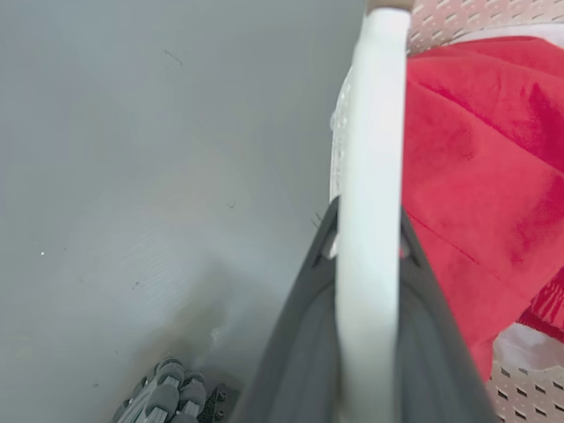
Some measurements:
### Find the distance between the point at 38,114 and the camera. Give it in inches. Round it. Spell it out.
Fourteen inches.

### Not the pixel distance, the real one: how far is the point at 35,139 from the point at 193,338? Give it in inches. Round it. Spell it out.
Eight inches.

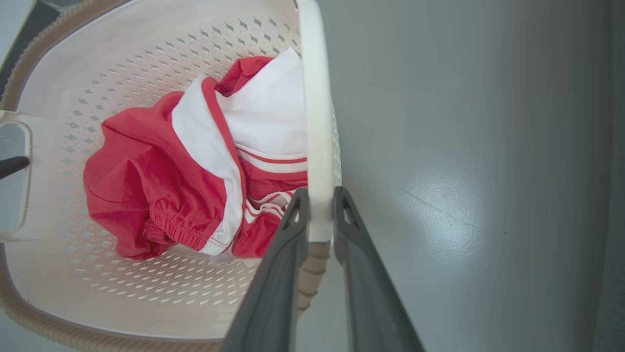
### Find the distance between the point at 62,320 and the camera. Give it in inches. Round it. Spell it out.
Six inches.

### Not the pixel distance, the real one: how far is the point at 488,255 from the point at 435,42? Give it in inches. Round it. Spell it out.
Eight inches.

